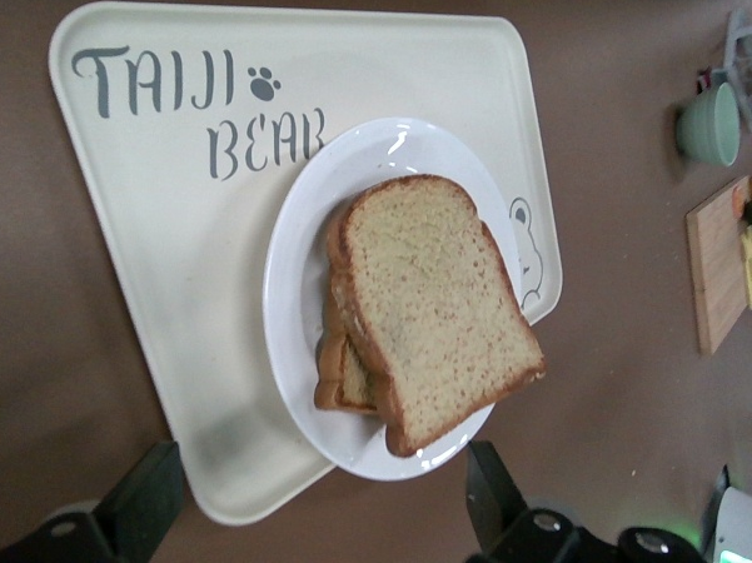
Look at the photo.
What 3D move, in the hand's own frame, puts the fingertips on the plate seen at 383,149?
Right by 2.8 cm, up by 12.5 cm, forward by 15.6 cm.
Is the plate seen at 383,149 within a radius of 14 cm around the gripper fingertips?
No.
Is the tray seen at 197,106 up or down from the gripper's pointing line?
Up.
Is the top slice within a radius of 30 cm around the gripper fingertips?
Yes.
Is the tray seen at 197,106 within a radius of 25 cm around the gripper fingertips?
Yes.
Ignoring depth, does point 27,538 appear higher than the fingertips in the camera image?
No.
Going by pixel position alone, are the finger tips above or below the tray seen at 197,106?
Below.
